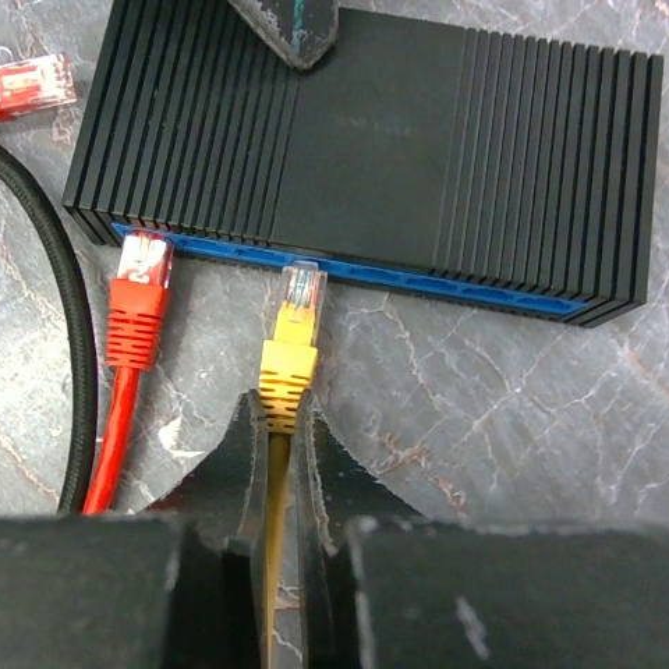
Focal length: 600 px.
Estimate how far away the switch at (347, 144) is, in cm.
14.5
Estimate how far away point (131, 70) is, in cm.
14.8
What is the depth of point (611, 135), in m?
0.147
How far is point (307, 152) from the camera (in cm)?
14.6
